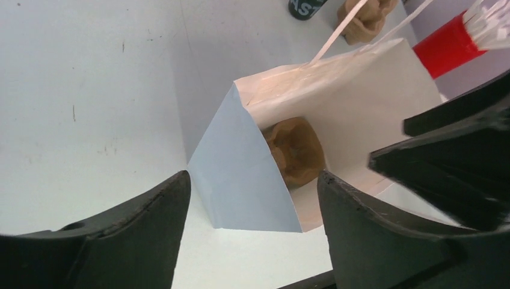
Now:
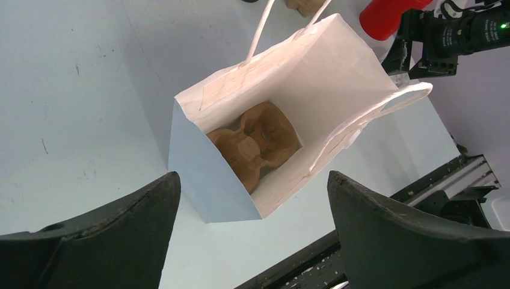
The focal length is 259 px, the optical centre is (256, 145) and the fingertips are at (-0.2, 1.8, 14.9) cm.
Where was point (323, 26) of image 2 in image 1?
[387, 48]
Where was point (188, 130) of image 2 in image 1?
[238, 120]
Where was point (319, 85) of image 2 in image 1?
[364, 110]
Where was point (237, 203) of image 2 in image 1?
[270, 210]
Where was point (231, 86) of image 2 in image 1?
[284, 88]
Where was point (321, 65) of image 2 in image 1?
[371, 89]
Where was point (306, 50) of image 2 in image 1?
[359, 71]
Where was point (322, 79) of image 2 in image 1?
[368, 104]
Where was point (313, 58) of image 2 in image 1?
[364, 80]
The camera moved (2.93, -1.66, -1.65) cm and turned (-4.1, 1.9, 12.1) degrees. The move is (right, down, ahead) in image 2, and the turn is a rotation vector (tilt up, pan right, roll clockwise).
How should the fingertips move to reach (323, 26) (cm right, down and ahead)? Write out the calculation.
Same point in image 1: (387, 48)
Lens distortion: small
With the camera's turn undone = (387, 48) rotated by (4.1, -1.9, -12.1) degrees = (355, 3)
Disparity in x = 355 - 323 = 32 px
Pixels from centre = 355 - 256 = 99 px
Depth = (focal length · move right - pixels from centre · move ahead) / disparity = (259 · 2.93 - 99 · (-1.65)) / 32 = (758.87 - (-163.35)) / 32 = 922.22 / 32 = 28.8 cm
Right of the camera ≈ 7.6 cm
Down from the camera ≈ -13.4 cm
Offset = (right, down, depth) - fingertips = (7.6, -13.4, 28.8) - (-0.2, 1.8, 14.9) = (7.8, -15.2, 13.9) cm
If I closed now, would that point be between the fingertips? no
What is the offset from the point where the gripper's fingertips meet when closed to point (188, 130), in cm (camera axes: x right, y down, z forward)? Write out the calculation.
Same point in image 1: (238, 120)
Lens distortion: small
With the camera's turn undone = (238, 120) rotated by (4.1, -1.9, -12.1) degrees = (222, 106)
Disparity in x = 222 - 188 = 34 px
Pixels from centre = 222 - 256 = -34 px
Depth = (focal length · move right - pixels from centre · move ahead) / disparity = (259 · 2.93 - (-34) · (-1.65)) / 34 = (758.87 - 56.1) / 34 = 702.77 / 34 = 20.7 cm
Right of the camera = (x - centre x) · depth / focal length = (188 - 256) · 20.7 / 259 = -5.4 cm
Down from the camera = (y - centre y) · depth / focal length = (130 - 145) · 20.7 / 259 = -1.2 cm
Offset = (right, down, depth) - fingertips = (-5.4, -1.2, 20.7) - (-0.2, 1.8, 14.9) = (-5.2, -3.0, 5.8) cm
If I closed now, would that point be between the fingertips? no
